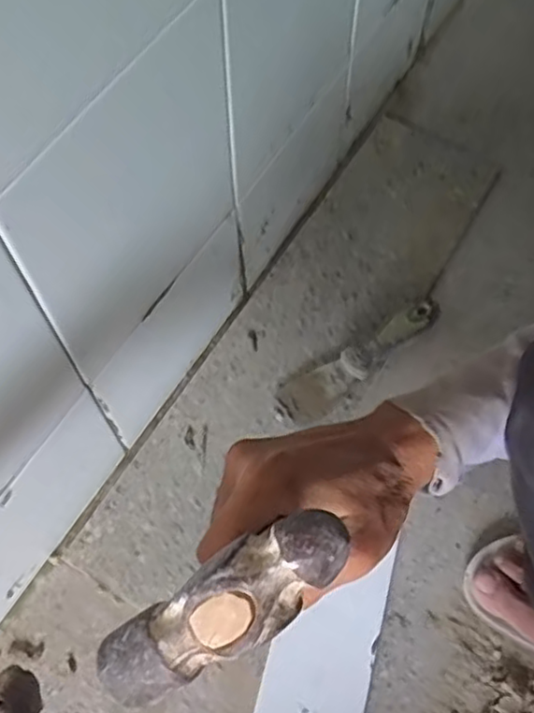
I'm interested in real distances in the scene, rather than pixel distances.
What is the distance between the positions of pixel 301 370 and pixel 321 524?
0.42 metres

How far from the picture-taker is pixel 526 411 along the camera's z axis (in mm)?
264

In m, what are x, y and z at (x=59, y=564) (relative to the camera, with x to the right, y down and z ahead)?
(-0.175, 0.178, 0.572)

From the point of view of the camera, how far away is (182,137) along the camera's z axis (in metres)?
0.53

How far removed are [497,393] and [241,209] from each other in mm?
315

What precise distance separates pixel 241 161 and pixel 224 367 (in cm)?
19.7

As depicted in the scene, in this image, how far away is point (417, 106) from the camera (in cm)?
79.9

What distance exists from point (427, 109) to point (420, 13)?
9.3 cm

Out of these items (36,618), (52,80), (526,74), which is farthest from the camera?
(526,74)

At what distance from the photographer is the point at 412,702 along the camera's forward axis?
530 millimetres

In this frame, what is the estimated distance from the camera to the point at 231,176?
1.796 ft

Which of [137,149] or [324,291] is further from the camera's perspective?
[324,291]

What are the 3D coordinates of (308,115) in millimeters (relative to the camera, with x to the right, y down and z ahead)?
(38, -212, 632)

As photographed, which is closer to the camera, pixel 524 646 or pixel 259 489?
pixel 259 489

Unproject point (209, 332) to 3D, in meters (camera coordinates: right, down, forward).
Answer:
(-0.053, -0.020, 0.656)

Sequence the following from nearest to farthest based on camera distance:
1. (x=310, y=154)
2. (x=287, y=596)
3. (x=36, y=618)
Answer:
(x=287, y=596)
(x=36, y=618)
(x=310, y=154)

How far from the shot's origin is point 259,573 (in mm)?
234

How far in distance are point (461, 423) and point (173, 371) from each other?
369 mm

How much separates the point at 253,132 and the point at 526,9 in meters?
0.53

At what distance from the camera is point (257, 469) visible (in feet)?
0.98

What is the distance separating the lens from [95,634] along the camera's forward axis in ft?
1.82

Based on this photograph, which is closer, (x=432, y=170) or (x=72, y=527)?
(x=72, y=527)

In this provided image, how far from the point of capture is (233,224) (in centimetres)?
59.4
